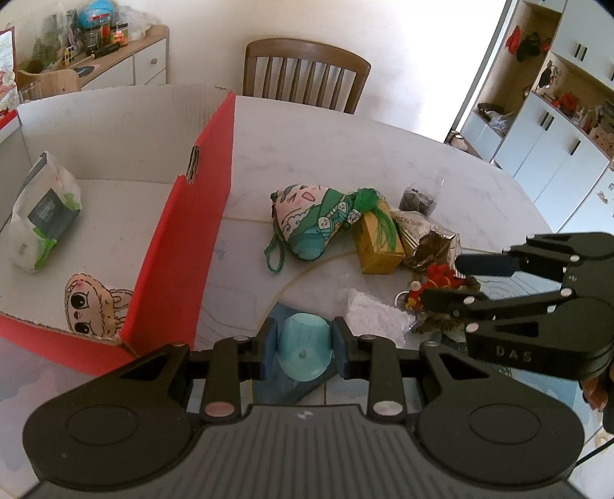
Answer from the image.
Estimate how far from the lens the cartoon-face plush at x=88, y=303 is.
Around 14.2 cm.
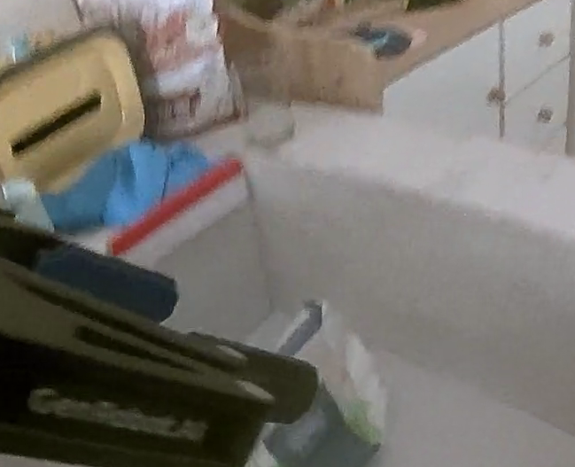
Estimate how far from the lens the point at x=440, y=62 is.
Around 72.3 cm.
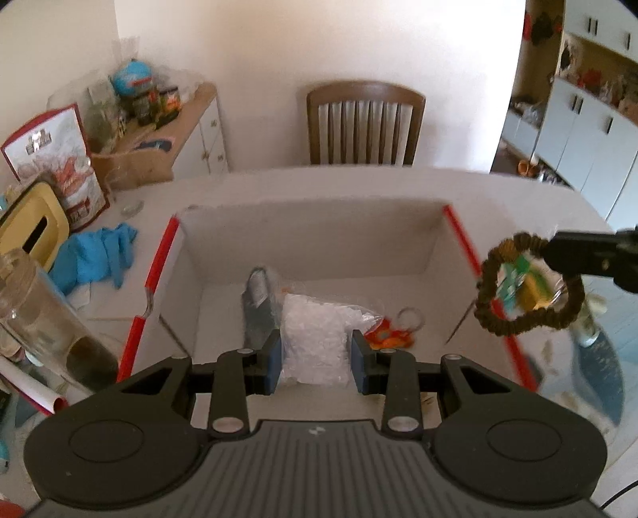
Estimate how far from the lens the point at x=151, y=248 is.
Around 38.6 cm.
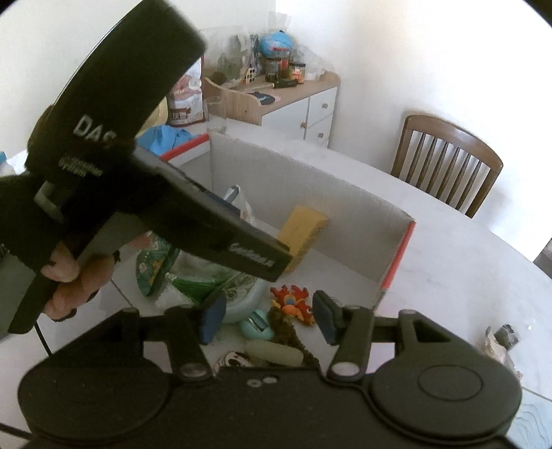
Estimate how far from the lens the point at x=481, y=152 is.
Around 69.5 cm.
